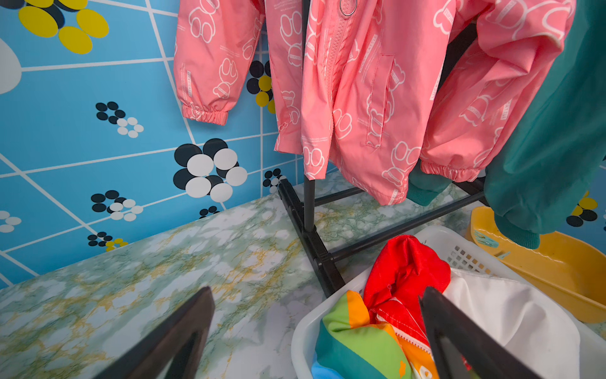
- Find: distance between gripper tips and the teal sleeve near (541, 171).
- The teal sleeve near (541, 171) lies roughly 34.1 cm from the fingertips.
